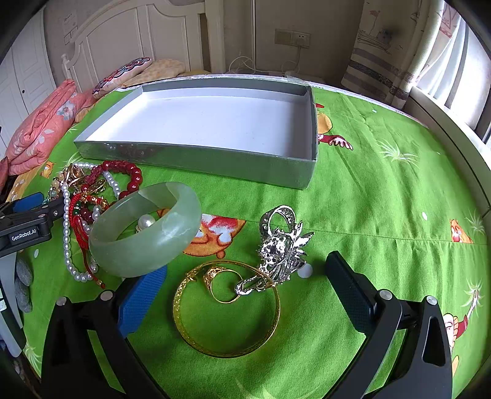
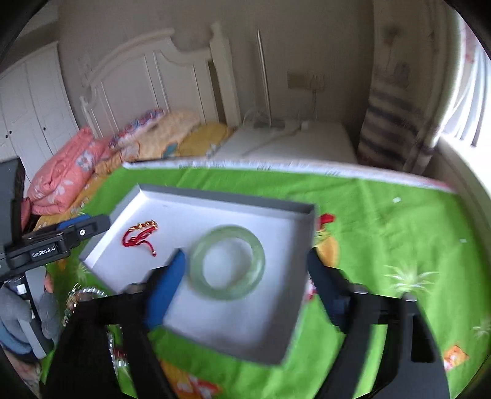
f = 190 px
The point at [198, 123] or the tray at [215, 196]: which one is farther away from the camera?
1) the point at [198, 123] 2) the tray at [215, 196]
1
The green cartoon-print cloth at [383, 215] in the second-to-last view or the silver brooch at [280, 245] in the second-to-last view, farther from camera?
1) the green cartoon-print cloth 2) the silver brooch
1
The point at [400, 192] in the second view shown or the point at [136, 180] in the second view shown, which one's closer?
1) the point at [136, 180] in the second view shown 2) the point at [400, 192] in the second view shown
2
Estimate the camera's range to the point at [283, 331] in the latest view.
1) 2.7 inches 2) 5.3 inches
2
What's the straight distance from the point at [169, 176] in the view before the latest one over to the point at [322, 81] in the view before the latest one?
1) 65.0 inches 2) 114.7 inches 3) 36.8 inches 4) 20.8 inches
3
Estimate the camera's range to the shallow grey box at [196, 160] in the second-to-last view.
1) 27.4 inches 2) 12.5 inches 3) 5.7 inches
3
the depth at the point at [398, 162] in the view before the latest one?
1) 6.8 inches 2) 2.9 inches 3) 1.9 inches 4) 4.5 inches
1
